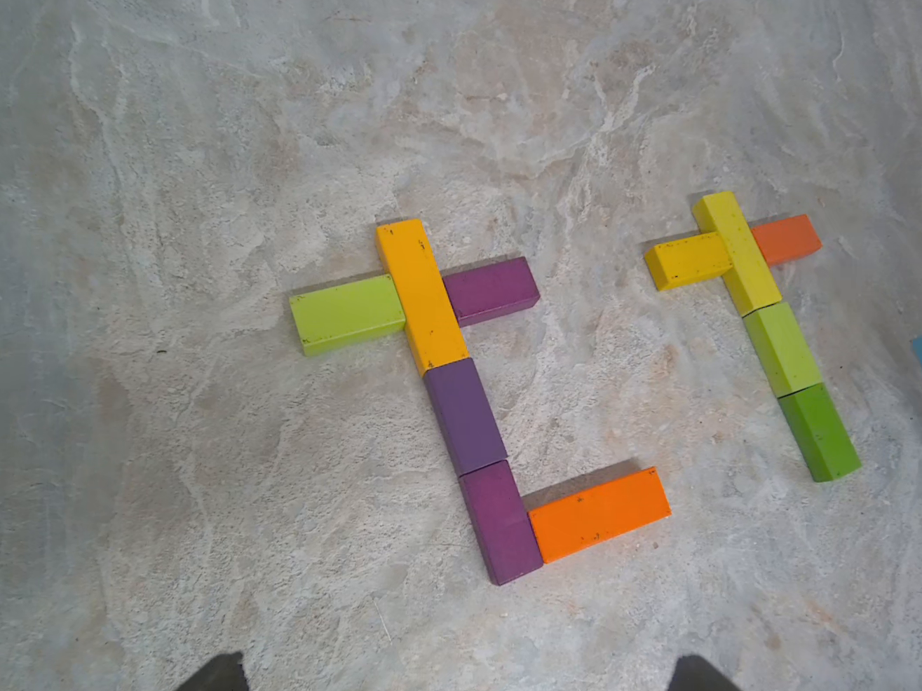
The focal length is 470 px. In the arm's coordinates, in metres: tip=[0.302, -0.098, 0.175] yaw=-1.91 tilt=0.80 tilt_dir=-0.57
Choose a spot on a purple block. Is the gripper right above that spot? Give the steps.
Purple block: at (506, 539)
Where the gripper would land: (392, 607)
Gap right in the image ≈ 0.058 m
Gap up in the image ≈ 0.031 m
Image right, in the arm's axes = (cos(yaw), sin(yaw)) = (cos(-1.91), sin(-1.91)) = (-0.333, -0.943)
Image up, in the arm's axes = (-sin(yaw), cos(yaw)) = (0.943, -0.333)
Move = gap right × image right + gap up × image up = 0.058 × (-0.333, -0.943) + 0.031 × (0.943, -0.333) = (0.010, -0.065) m
New position = tip + move = (0.302, -0.098) + (0.010, -0.065) = (0.312, -0.163) m
Distance to move = √(0.010² + (-0.065)²) = 0.066 m
Lined up (within 0.02 m)? 0.066 ≥ 0.02, so no
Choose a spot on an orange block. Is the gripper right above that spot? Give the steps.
Orange block: at (614, 508)
Where the gripper would land: (392, 607)
Gap right in the image ≈ 0.123 m
Gap up in the image ≈ 0.048 m
Image right, in the arm's axes = (cos(yaw), sin(yaw)) = (cos(-1.91), sin(-1.91)) = (-0.333, -0.943)
Image up, in the arm's axes = (-sin(yaw), cos(yaw)) = (0.943, -0.333)
Move = gap right × image right + gap up × image up = 0.123 × (-0.333, -0.943) + 0.048 × (0.943, -0.333) = (0.004, -0.132) m
New position = tip + move = (0.302, -0.098) + (0.004, -0.132) = (0.306, -0.230) m
Distance to move = √(0.004² + (-0.132)²) = 0.132 m
Lined up (within 0.02 m)? 0.132 ≥ 0.02, so no
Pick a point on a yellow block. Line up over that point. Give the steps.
Yellow block: at (404, 245)
Where the gripper would land: (392, 607)
Gap right in the image ≈ -0.002 m
Gap up in the image ≈ 0.189 m
Image right, in the arm's axes = (cos(yaw), sin(yaw)) = (cos(-1.91), sin(-1.91)) = (-0.333, -0.943)
Image up, in the arm's axes = (-sin(yaw), cos(yaw)) = (0.943, -0.333)
Move = gap right × image right + gap up × image up = -0.002 × (-0.333, -0.943) + 0.189 × (0.943, -0.333) = (0.179, -0.061) m
New position = tip + move = (0.302, -0.098) + (0.179, -0.061) = (0.481, -0.159) m
Distance to move = √(0.179² + (-0.061)²) = 0.189 m
Lined up before moving (within 0.02 m)? 0.189 ≥ 0.02, so no
